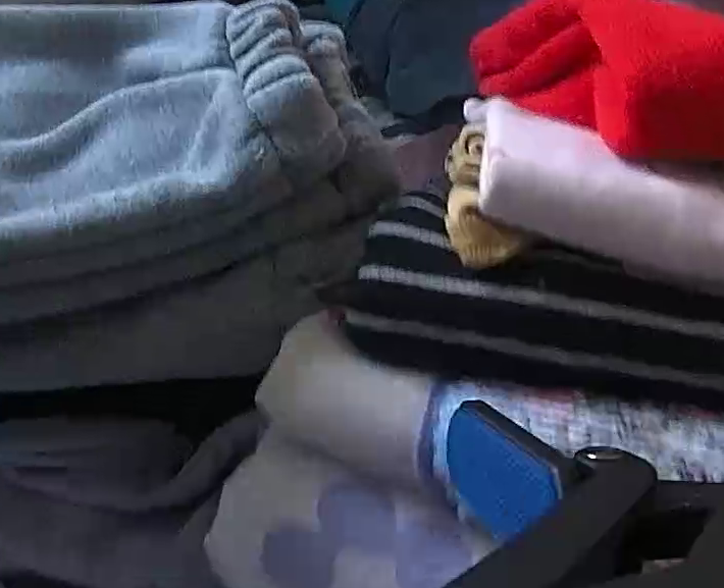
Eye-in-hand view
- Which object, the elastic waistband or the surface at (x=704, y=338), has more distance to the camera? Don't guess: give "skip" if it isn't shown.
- The elastic waistband
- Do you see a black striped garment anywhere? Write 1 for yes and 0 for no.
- 1
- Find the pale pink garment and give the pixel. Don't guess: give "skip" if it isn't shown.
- (x=688, y=231)
